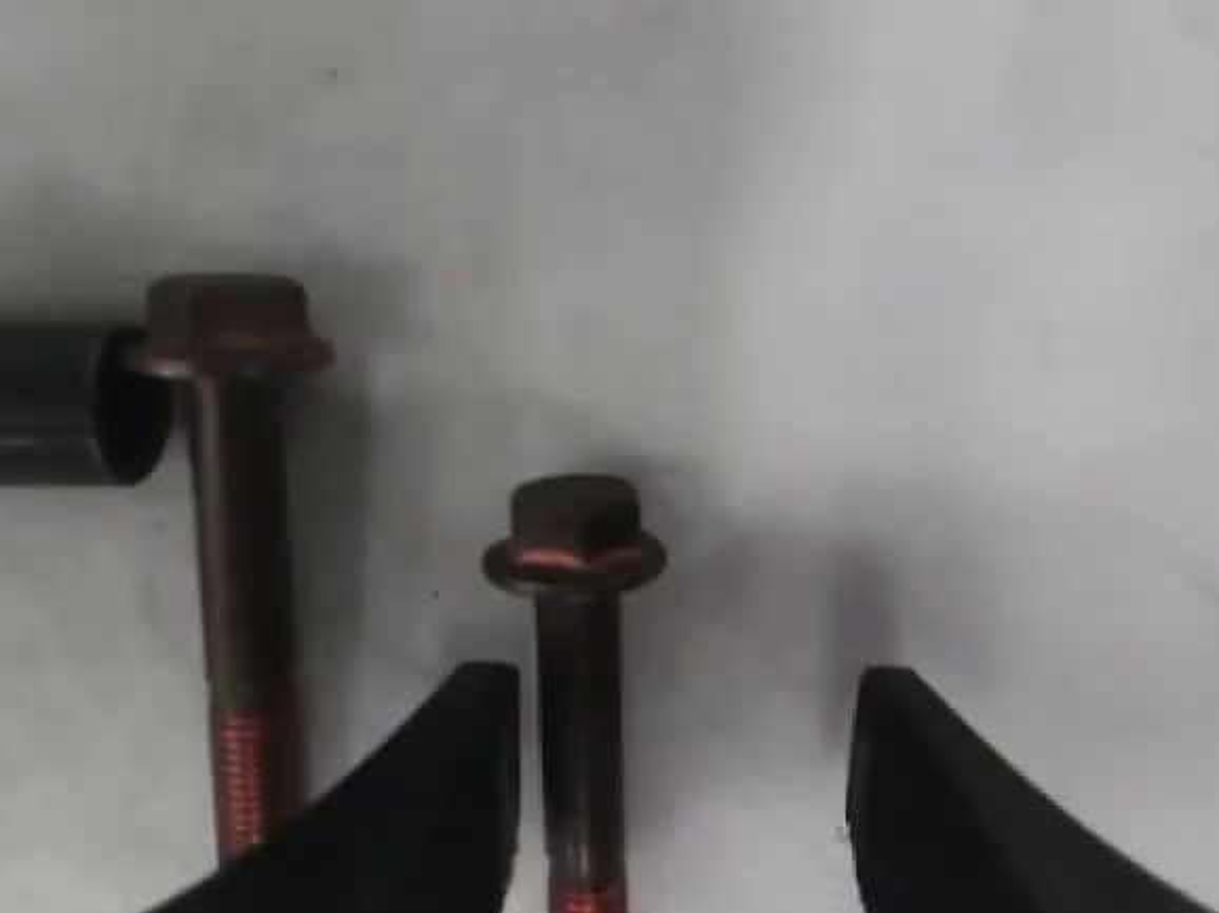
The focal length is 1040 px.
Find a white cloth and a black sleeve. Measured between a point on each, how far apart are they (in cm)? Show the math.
White cloth: pixel (1013, 317), depth ≈ 12.9 cm
Black sleeve: pixel (62, 403), depth ≈ 10.9 cm
Offset in the image plane ≈ 10.6 cm
Depth offset = 12.9 - 10.9 = 2.0 cm
Total distance = sqrt(offset in the image plane^2 + depth offset^2) = sqrt(10.6^2 + 2.0^2) = 10.8 cm
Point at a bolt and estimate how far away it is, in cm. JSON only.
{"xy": [574, 675], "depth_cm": 11.6}
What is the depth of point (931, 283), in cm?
12.7
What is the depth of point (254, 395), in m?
0.111
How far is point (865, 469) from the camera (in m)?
0.131
